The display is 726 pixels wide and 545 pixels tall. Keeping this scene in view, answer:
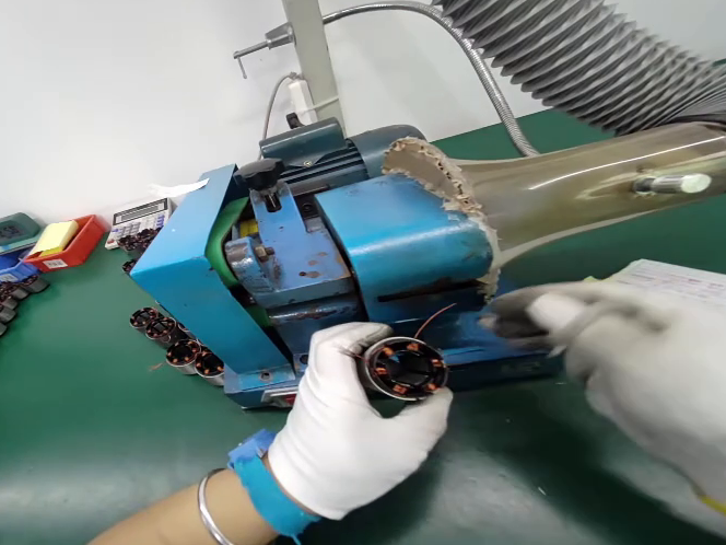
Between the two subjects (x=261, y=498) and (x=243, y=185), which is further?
(x=243, y=185)

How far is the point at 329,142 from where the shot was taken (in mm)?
420

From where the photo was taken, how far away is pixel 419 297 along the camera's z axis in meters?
0.267

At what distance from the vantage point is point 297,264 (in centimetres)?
24.7

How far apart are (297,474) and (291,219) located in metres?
0.234

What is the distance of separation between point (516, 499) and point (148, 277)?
413 mm

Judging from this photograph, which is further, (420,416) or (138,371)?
(138,371)

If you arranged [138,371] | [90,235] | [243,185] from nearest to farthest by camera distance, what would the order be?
[243,185] → [138,371] → [90,235]

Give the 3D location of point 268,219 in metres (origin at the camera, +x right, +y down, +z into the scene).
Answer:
(-0.077, -0.062, 0.295)

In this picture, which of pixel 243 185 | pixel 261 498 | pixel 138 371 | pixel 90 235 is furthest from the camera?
pixel 90 235

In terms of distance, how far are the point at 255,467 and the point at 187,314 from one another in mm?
132

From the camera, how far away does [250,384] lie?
0.298 meters

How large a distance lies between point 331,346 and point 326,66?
1.904ft

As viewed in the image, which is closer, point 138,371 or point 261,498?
point 261,498

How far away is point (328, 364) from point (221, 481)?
128mm

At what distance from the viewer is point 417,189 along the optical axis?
287mm

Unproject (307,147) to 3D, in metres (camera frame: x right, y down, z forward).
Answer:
(-0.061, -0.193, 0.411)

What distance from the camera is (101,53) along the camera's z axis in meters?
0.870

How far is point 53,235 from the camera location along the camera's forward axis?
0.624 meters

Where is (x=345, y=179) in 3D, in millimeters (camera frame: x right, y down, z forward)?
(-21, -143, 428)

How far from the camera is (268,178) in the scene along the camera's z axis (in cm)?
29.7

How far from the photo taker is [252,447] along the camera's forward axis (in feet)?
0.703

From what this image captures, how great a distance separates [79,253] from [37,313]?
20.3 centimetres
